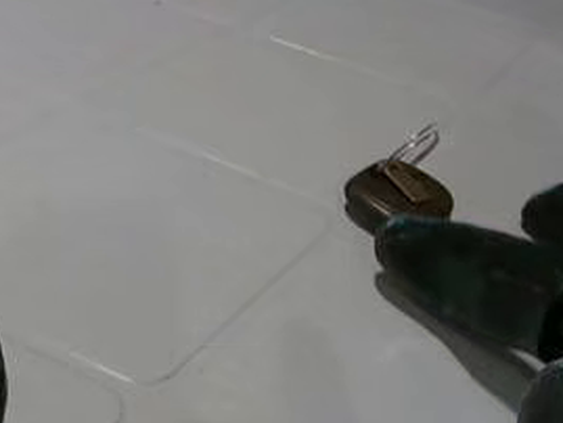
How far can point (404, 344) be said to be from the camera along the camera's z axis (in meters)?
0.26

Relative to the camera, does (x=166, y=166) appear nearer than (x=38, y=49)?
Yes

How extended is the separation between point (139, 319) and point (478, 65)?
26.1cm

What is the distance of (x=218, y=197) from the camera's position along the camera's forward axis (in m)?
0.30

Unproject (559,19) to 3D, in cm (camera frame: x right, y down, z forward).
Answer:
(15.7, -10.7, 52.0)

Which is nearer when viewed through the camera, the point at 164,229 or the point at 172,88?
the point at 164,229

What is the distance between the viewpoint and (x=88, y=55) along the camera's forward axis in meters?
0.37

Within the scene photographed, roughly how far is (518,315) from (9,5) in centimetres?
27.6

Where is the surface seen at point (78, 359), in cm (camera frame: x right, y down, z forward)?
(-5.4, 3.9, 22.2)

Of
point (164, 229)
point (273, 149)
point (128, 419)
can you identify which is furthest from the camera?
point (273, 149)

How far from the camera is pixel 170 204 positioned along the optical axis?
0.29 metres

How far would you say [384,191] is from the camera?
303 millimetres

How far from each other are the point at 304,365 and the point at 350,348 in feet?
0.06

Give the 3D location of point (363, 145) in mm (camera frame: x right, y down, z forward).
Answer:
(32, -25, 350)

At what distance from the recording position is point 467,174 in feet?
1.14

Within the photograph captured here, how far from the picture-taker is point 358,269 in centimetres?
28.2

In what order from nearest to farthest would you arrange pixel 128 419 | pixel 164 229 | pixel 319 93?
pixel 128 419, pixel 164 229, pixel 319 93

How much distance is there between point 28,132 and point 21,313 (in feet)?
0.32

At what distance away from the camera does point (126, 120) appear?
13.01 inches

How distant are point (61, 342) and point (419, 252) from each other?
0.356 ft

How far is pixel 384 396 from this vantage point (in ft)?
0.78

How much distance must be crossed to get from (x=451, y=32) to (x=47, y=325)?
30.7cm

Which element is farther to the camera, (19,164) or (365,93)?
(365,93)
